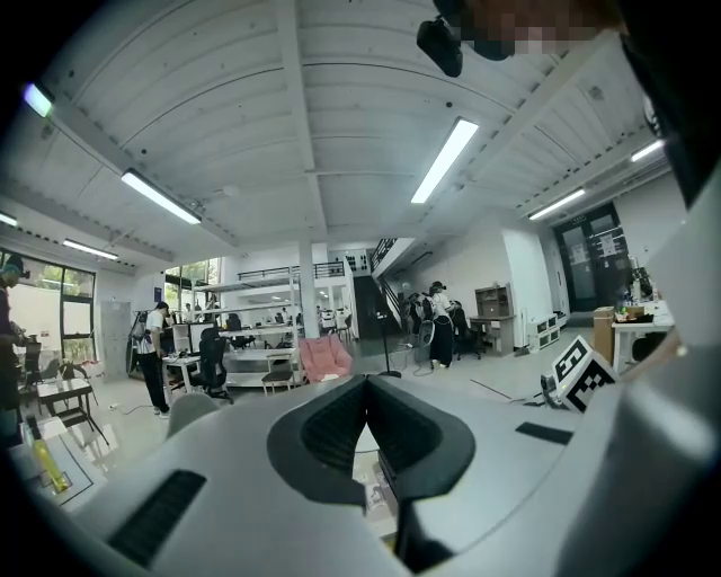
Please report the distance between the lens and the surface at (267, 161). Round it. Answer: 1.49 meters
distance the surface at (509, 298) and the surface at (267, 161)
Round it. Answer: 4.43 meters
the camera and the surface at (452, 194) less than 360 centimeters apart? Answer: yes
